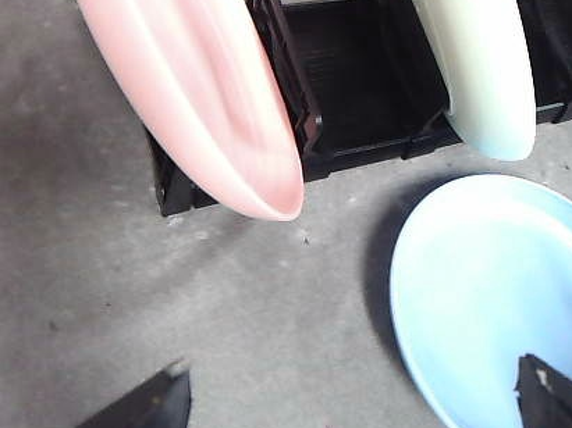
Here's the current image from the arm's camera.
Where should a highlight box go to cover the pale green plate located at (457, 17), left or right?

Right

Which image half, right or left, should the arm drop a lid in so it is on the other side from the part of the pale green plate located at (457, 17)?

Left

